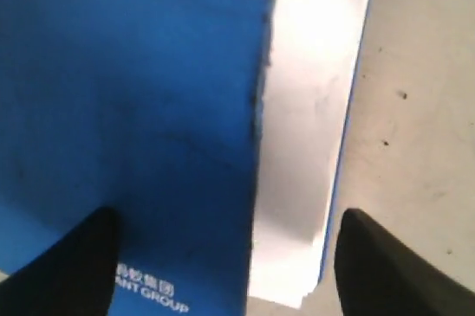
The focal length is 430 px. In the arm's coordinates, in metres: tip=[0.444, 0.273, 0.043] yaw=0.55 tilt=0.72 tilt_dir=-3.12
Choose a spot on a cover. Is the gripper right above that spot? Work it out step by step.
Cover: pixel (113, 90)
Where the gripper would land: (229, 238)
Error right in the picture ≈ -0.020 m
Error up in the picture ≈ 0.040 m
Picture right, in the arm's axes = (cos(yaw), sin(yaw)) = (cos(0.55), sin(0.55)) = (0.853, 0.523)
Picture up, in the arm's axes = (-sin(yaw), cos(yaw)) = (-0.523, 0.853)
Move = error right * picture right + error up * picture up = -0.020 * (0.853, 0.523) + 0.040 * (-0.523, 0.853) = (-0.038, 0.024) m
Target = tip + move = (0.444, 0.273) + (-0.038, 0.024) = (0.406, 0.297) m
Length of the move = sqrt((-0.038)^2 + 0.024^2) = 0.045 m
Lined up (within 0.02 m)? 0.045 >= 0.02, so no
